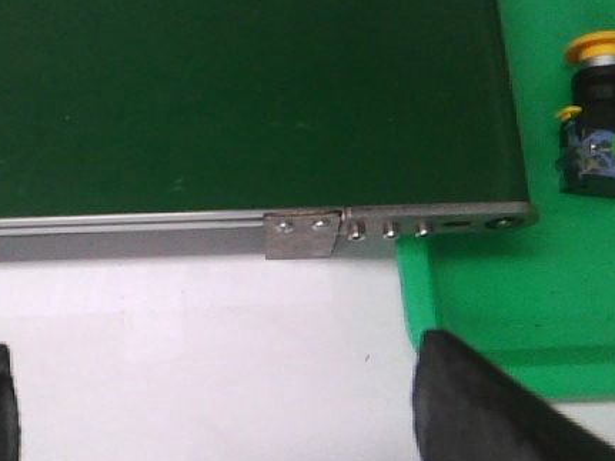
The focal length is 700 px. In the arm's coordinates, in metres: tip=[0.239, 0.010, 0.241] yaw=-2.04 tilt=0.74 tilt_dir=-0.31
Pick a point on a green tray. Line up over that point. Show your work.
Green tray: pixel (565, 297)
Spot straight below the gripper: (299, 441)
Offset right in the image ≈ 0.132 m
Offset up in the image ≈ 0.062 m
Image right, in the arm's axes = (cos(yaw), sin(yaw)) = (cos(-2.04), sin(-2.04)) = (-0.452, -0.892)
Image up, in the arm's axes = (-sin(yaw), cos(yaw)) = (0.892, -0.452)
Move = offset right × image right + offset up × image up = 0.132 × (-0.452, -0.892) + 0.062 × (0.892, -0.452) = (-0.004, -0.146) m
Goal = tip + move = (0.239, 0.010) + (-0.004, -0.146) = (0.235, -0.136) m
Distance to move = √((-0.004)² + (-0.146)²) = 0.146 m
Lined up before the move (within 0.02 m)? 0.146 ≥ 0.02, so no
